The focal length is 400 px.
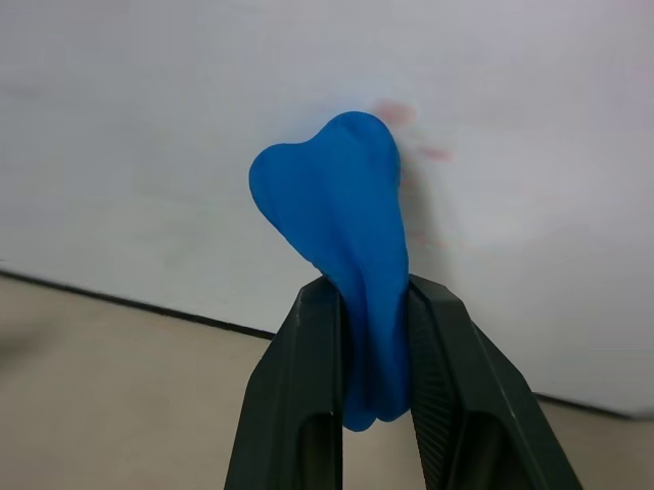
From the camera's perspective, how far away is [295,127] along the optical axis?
0.104m

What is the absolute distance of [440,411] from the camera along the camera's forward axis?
65 mm

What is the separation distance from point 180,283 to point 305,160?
0.251ft

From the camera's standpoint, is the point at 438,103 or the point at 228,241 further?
the point at 228,241

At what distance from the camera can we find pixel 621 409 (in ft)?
0.535

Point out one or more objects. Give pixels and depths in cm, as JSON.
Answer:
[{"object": "eraser", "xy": [342, 246], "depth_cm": 8.8}]

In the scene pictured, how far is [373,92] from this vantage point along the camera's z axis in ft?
0.314

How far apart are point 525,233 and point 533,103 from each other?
0.038 meters

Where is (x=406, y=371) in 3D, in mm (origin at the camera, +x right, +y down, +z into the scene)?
(17, 26, 83)

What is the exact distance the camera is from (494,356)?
0.067 m

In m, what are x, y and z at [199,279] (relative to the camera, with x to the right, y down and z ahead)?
(-0.043, 0.012, 0.141)

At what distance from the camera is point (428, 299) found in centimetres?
7.7

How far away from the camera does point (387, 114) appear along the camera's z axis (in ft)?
0.325

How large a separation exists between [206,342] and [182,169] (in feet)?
0.235

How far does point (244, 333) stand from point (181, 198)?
6.4 cm

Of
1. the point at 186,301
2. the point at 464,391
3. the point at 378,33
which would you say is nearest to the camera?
the point at 464,391

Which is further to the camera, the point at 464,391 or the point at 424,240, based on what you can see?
the point at 424,240

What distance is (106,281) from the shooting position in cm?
14.9
